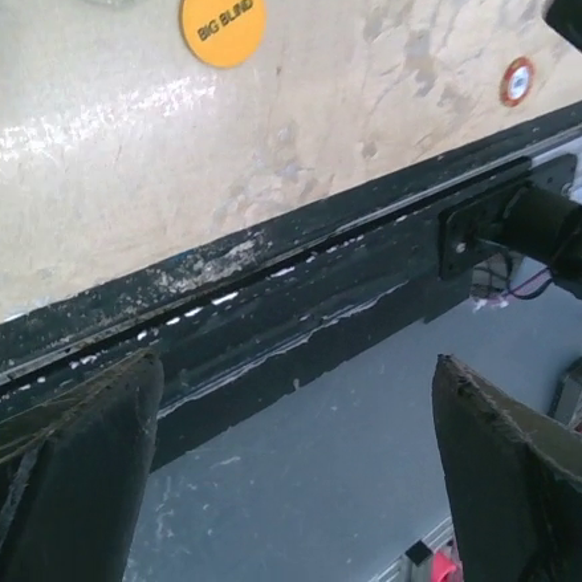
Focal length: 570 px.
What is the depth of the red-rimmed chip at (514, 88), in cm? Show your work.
Physical span ~ 4.1 cm
Opposite edges: (509, 106), (525, 57)
Apparent span = sqrt((525 - 509)**2 + (106 - 57)**2) = 52 px
Depth = focal length * physical span / apparent span = 570 * 4.1 / 52 = 44.9 cm
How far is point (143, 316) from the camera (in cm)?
33.8
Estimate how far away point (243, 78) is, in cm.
31.2
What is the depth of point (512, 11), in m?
0.43
